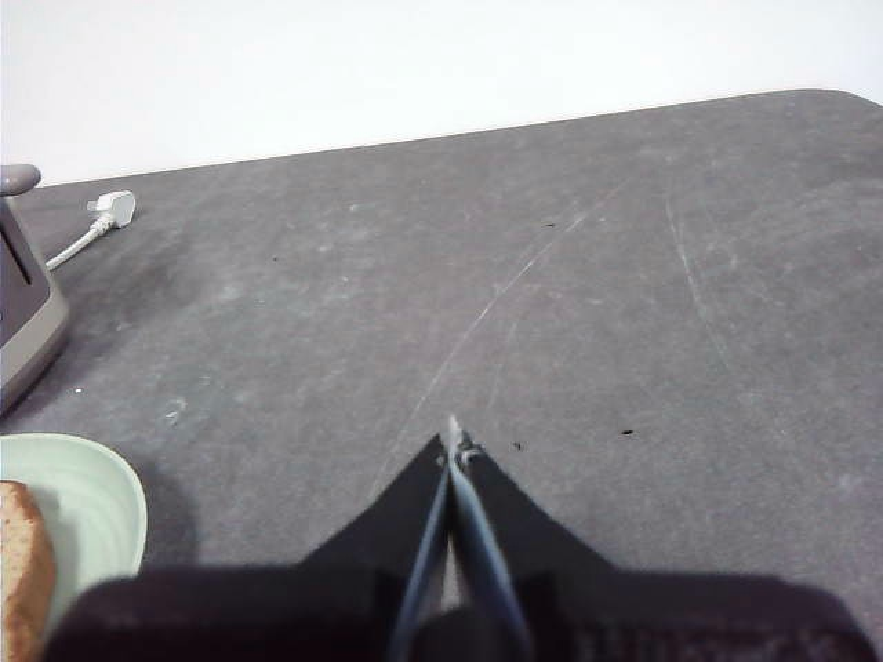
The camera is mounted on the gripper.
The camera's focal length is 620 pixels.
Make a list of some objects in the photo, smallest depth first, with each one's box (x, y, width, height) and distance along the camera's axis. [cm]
brown bread slice: [0, 481, 55, 181], 24.3 cm
light green plate: [0, 433, 148, 199], 29.0 cm
gray toaster: [0, 166, 69, 249], 38.0 cm
white power plug: [47, 190, 88, 80], 60.4 cm

